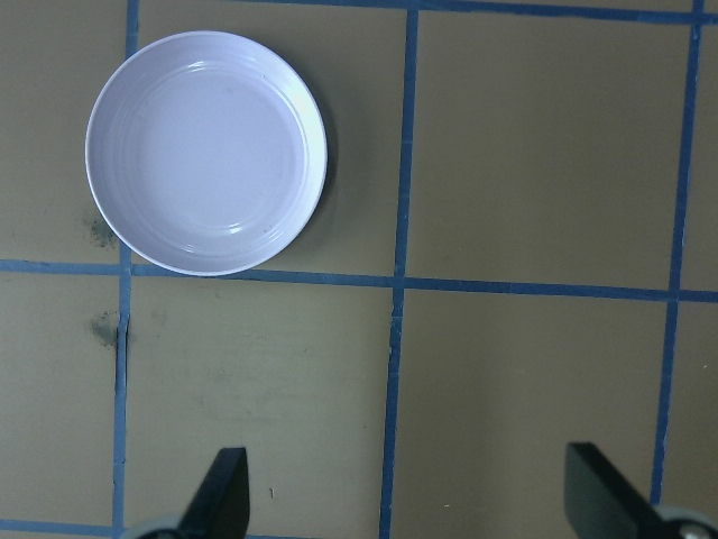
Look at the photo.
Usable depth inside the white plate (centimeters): 2
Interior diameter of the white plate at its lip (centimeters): 19
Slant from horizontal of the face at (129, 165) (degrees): 21
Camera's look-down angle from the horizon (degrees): 87
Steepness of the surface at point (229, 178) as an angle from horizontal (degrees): 0
